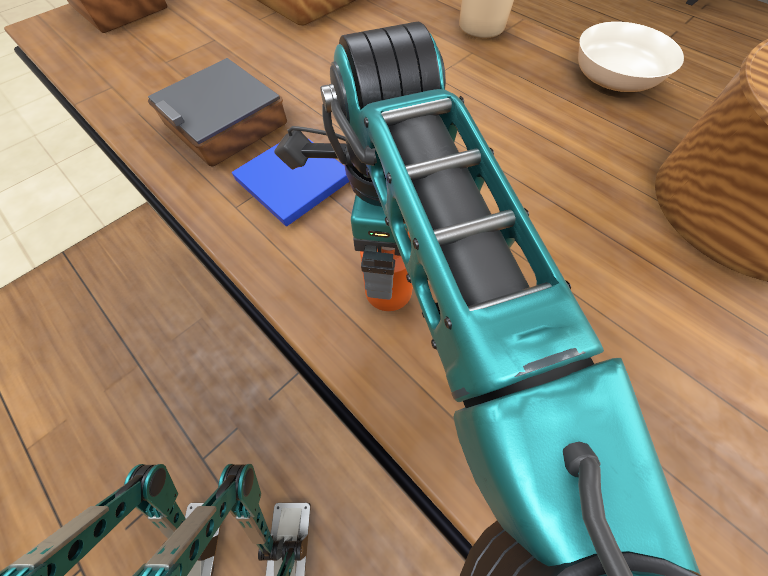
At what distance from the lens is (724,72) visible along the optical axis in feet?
7.091

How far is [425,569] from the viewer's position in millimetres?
1029

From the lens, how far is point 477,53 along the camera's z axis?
2.604ft

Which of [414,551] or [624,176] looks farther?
[414,551]

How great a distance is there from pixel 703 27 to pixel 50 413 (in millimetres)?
4316

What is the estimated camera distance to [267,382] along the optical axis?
128.8 centimetres

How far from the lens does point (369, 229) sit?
29.1 centimetres

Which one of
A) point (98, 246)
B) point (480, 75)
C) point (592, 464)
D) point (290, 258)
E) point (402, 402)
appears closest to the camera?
point (592, 464)

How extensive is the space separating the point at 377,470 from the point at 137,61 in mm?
1315

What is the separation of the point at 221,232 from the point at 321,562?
1.045 m

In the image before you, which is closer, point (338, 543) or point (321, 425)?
point (338, 543)

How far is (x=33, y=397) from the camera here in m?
1.269

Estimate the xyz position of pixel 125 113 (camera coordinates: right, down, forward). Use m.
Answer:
(-0.533, -0.360, 0.703)

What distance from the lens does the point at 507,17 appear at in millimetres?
795

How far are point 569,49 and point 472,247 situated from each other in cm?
92.7

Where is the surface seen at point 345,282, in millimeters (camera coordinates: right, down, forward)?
(-58, -8, 517)

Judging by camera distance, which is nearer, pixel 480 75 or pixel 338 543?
pixel 480 75

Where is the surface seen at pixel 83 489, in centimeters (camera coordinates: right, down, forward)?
(-99.6, 66.8, 113.1)

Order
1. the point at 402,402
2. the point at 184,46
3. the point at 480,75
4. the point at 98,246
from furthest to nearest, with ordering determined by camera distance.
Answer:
the point at 98,246
the point at 184,46
the point at 480,75
the point at 402,402

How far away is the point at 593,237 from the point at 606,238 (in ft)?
0.067

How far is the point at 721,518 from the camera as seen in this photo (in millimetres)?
377

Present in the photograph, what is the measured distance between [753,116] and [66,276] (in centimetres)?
215.9

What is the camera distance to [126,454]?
1.179 meters
